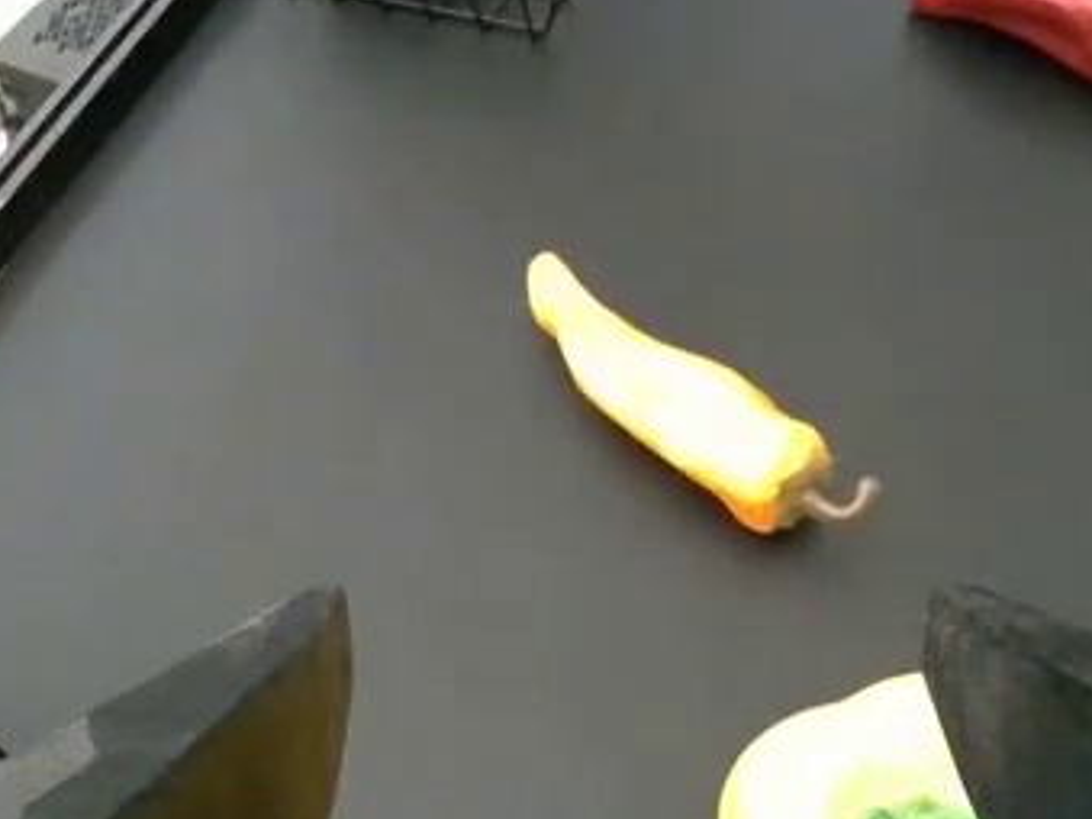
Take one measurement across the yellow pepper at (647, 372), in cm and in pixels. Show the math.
True span ≈ 12.8 cm
Opposite edges: (530, 280), (836, 522)
Span in pixels = √((836 − 530)² + (522 − 280)²) = 390 px
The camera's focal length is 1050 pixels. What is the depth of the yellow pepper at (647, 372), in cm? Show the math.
Depth = focal length × true span / span in pixels = 1050 × 12.8 / 390 = 34.5 cm
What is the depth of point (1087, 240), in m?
0.371
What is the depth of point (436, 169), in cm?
42.1
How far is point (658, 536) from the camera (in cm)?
33.0
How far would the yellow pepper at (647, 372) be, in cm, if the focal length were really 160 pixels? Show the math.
Depth = focal length × true span / span in pixels = 160 × 12.8 / 390 = 5.3 cm
